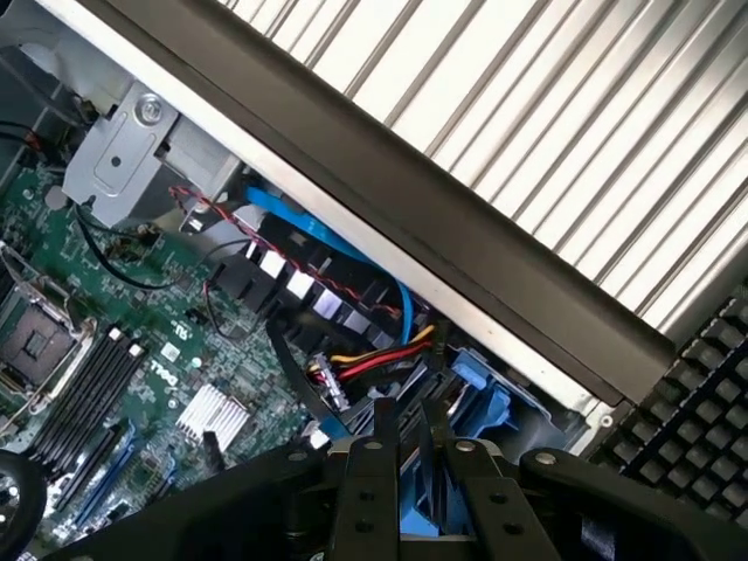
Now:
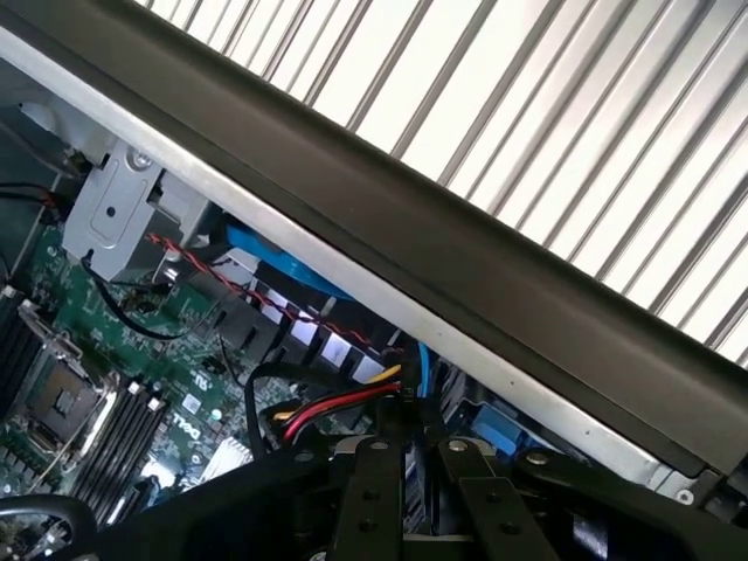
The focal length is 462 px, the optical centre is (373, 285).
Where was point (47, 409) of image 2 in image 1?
[16, 351]
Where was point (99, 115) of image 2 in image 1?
[140, 72]
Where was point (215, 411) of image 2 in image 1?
[195, 360]
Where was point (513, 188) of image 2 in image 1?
[483, 175]
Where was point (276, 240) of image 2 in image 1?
[304, 203]
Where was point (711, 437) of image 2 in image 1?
[629, 377]
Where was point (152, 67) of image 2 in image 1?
[196, 35]
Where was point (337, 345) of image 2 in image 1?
[328, 300]
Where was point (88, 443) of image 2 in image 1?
[59, 386]
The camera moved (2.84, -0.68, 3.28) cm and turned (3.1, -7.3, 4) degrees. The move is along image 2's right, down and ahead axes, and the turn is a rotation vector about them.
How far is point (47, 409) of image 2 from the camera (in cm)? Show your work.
In image 1: (16, 351)
Lens distortion: small
Corrected for the turn = (16, 351) rotated by (-3.1, 7.3, -4) degrees = (105, 391)
Disparity in x = 105 - 47 = 58 px
Pixels from centre = 105 - 373 = -268 px
Depth = (focal length · move right - pixels from centre · move ahead) / disparity = (462 · 2.84 - (-268) · 3.28) / 58 = (1312.08 - (-879.04)) / 58 = 2191.12 / 58 = 37.8 cm
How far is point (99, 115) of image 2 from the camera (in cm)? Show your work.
In image 1: (140, 72)
Lens distortion: small
Corrected for the turn = (140, 72) rotated by (-3.1, 7.3, -4) degrees = (202, 125)
Disparity in x = 202 - 99 = 103 px
Pixels from centre = 202 - 373 = -171 px
Depth = (focal length · move right - pixels from centre · move ahead) / disparity = (462 · 2.84 - (-171) · 3.28) / 103 = (1312.08 - (-560.88)) / 103 = 1872.96 / 103 = 18.2 cm
